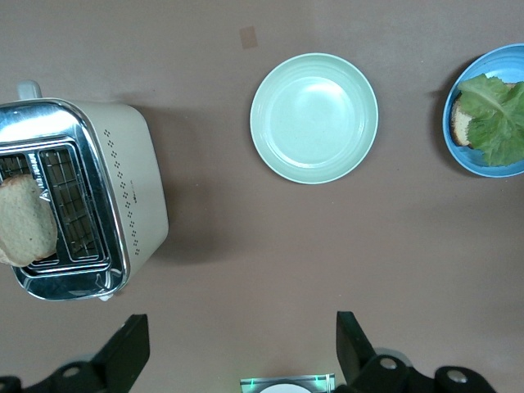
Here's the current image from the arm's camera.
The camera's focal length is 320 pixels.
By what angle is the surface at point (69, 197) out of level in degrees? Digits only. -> 64
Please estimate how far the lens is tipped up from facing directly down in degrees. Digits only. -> 14
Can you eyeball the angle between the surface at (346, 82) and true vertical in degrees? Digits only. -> 71
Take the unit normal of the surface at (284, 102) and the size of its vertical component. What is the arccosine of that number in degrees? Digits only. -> 6
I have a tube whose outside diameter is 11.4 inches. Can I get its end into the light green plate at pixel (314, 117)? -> no
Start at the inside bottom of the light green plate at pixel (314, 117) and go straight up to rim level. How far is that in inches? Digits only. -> 0.6
